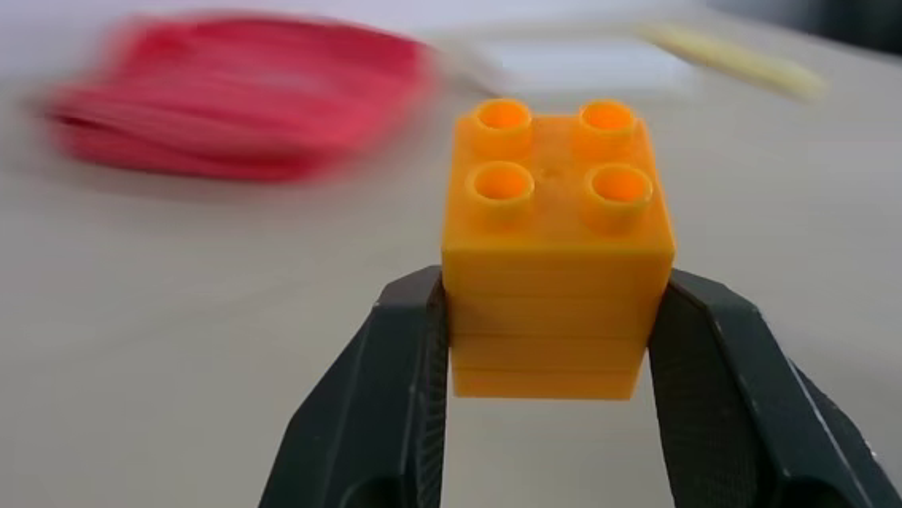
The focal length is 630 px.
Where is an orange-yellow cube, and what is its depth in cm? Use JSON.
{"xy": [557, 233], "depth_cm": 8.6}
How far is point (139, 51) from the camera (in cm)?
47.7
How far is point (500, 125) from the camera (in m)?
0.102
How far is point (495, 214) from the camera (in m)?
0.085
